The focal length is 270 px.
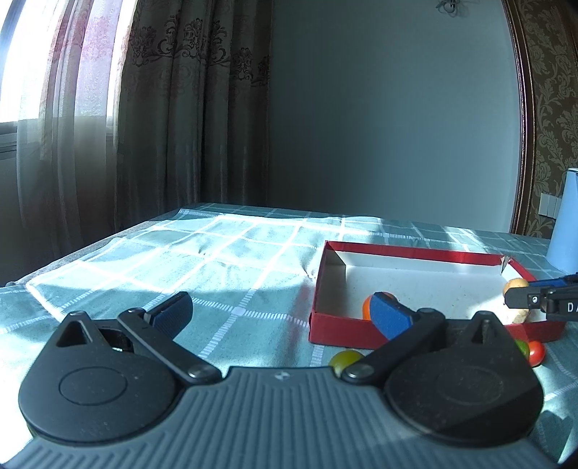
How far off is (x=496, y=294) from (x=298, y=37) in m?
1.427

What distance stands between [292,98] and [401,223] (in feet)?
3.090

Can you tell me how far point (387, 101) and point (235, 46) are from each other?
0.766m

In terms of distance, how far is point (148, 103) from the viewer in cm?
78.9

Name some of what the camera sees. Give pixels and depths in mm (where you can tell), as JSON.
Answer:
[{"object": "orange", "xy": [366, 307]}, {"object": "tray", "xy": [415, 250], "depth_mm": 367}]

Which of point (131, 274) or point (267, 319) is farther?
point (131, 274)

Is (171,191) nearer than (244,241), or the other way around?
(244,241)

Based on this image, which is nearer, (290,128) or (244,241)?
(244,241)

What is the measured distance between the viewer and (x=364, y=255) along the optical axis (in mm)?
378

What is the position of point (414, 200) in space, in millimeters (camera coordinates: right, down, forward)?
(598, -127, 1109)

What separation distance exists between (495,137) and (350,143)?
69.3 cm

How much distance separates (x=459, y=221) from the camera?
102.1 cm

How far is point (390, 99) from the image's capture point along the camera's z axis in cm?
105.0

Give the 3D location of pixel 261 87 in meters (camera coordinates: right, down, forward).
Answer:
(-0.109, -0.743, 1.280)

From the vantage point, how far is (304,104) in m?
1.244

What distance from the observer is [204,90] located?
95.2 centimetres

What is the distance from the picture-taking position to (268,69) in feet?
4.162

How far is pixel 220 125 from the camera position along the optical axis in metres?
1.017
